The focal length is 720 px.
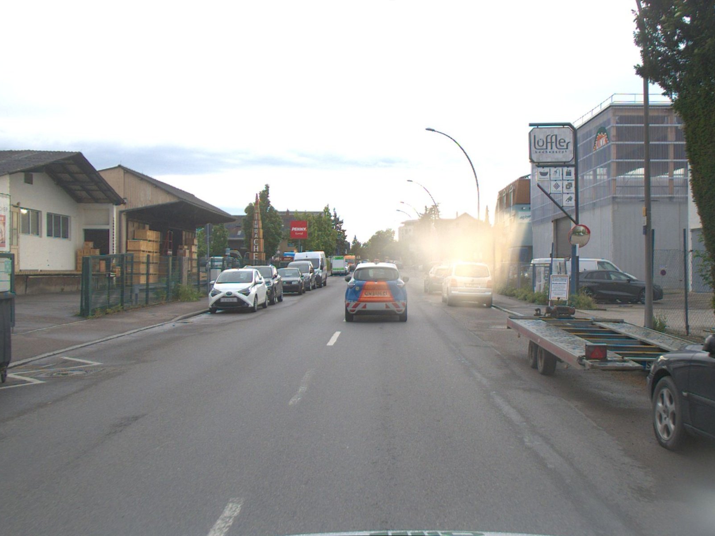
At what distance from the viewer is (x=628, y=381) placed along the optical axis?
9695 mm

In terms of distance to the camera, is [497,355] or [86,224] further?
[86,224]

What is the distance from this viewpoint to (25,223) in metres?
36.7

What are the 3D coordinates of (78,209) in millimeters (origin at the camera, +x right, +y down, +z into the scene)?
(-16182, -3253, 42713)

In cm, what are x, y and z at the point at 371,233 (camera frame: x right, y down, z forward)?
(38, -86, 1885)

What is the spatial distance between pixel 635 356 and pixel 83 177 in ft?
119

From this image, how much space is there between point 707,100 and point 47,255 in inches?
1366

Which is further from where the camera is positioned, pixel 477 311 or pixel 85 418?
pixel 477 311

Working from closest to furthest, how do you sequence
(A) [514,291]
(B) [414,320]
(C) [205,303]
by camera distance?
(B) [414,320], (C) [205,303], (A) [514,291]

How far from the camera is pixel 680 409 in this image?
6069mm

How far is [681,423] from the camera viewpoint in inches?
238

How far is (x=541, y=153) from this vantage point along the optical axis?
2573 cm

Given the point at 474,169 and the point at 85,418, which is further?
the point at 474,169

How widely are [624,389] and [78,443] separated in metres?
6.28

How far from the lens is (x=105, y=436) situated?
6.81 metres

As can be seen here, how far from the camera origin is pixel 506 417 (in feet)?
24.5

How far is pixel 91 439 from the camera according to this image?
6638 millimetres

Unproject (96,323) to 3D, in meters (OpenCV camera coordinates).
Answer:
(-6.88, 1.40, 19.38)

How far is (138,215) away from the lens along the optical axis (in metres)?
49.5

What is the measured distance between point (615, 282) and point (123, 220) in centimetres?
3098

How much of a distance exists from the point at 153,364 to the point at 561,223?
195ft

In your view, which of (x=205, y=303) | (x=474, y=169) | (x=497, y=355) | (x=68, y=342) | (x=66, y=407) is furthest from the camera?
(x=474, y=169)

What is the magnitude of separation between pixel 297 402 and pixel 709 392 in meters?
4.38
